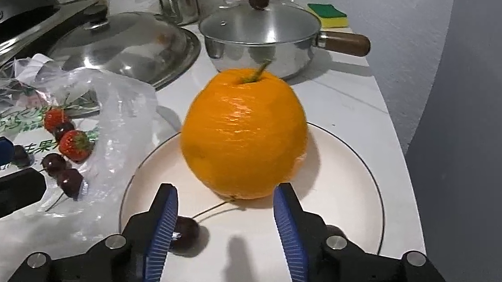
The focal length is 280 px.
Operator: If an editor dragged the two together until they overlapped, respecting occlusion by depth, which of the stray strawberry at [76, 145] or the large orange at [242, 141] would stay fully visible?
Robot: the large orange
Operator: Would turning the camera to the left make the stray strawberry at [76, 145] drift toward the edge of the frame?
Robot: no
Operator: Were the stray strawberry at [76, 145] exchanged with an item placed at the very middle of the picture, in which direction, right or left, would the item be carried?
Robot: left
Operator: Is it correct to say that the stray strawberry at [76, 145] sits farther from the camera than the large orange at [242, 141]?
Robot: yes
